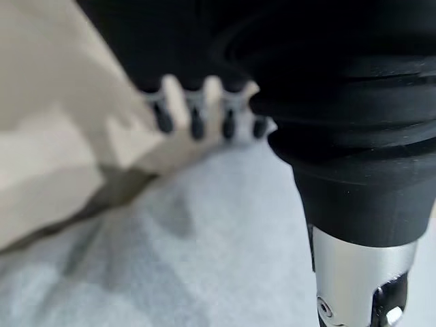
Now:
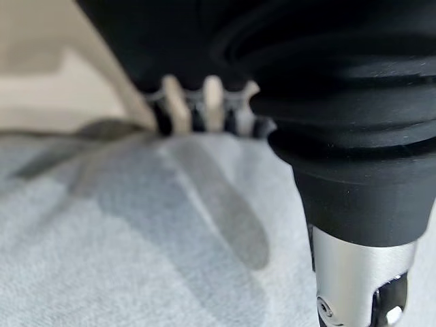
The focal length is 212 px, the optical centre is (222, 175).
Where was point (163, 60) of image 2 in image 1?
on the gripper
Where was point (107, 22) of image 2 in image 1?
on the gripper
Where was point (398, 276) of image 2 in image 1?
on the gripper
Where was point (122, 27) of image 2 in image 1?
on the gripper
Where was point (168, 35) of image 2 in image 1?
on the gripper
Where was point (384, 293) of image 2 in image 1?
on the gripper
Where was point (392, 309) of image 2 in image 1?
on the gripper
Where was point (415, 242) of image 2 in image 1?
on the gripper
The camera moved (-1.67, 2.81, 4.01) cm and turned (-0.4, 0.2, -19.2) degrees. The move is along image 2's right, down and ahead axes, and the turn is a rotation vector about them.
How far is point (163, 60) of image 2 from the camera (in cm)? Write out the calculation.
Match in image 1: it moves with the camera, so can't triangulate
Depth by eye ~ 9.5 cm
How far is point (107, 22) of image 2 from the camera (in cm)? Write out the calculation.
Match in image 1: it moves with the camera, so can't triangulate
Depth by eye ~ 7.4 cm
